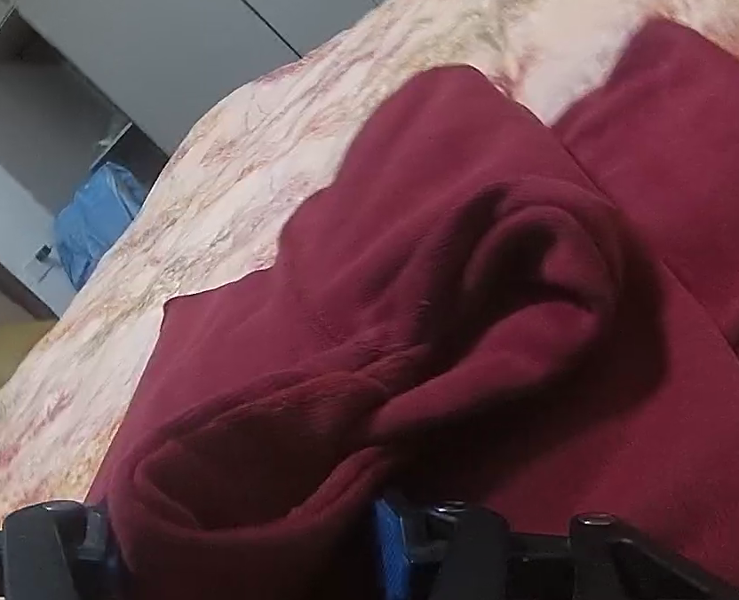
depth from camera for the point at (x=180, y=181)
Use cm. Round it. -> 159
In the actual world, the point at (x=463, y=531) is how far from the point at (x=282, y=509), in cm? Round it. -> 4
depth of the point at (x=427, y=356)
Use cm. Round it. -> 13
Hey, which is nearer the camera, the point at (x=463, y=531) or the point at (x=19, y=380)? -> point at (x=463, y=531)
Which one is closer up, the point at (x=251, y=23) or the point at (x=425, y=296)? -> point at (x=425, y=296)
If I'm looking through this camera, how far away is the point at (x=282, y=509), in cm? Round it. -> 12
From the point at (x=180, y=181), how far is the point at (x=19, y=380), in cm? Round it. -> 68
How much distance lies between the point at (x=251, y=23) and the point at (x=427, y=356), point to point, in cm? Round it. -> 298
